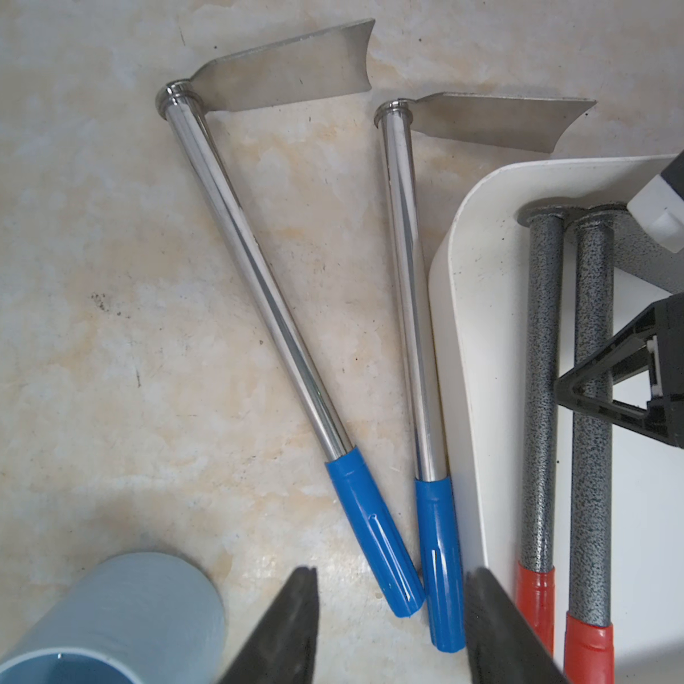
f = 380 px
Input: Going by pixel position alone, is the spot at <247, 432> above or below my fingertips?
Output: above
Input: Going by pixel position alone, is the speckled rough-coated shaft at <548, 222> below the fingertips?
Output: no
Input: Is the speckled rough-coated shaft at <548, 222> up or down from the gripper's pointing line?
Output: up
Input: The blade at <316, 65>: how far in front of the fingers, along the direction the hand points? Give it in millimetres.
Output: 234 millimetres
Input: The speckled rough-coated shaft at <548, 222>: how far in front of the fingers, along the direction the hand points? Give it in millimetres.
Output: 187 millimetres
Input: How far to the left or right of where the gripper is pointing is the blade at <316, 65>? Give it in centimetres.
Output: 4 centimetres left
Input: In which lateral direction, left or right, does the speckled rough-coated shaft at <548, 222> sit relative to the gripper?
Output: right
